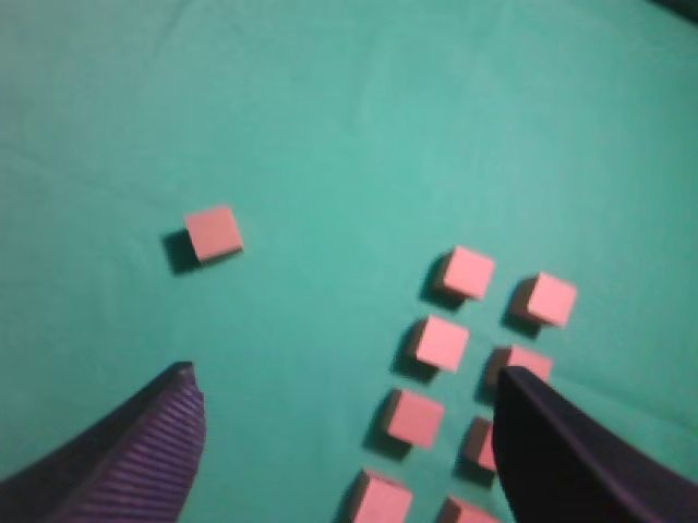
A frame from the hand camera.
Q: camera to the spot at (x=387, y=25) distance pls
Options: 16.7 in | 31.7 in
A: 16.7 in
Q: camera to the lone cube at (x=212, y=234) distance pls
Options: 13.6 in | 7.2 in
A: 13.6 in
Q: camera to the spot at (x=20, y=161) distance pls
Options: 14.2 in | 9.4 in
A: 14.2 in
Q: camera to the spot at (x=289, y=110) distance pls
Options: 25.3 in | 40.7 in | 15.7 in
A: 15.7 in
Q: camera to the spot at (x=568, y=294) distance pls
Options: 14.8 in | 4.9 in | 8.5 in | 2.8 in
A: 14.8 in
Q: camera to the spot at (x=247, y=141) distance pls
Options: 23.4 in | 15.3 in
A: 15.3 in
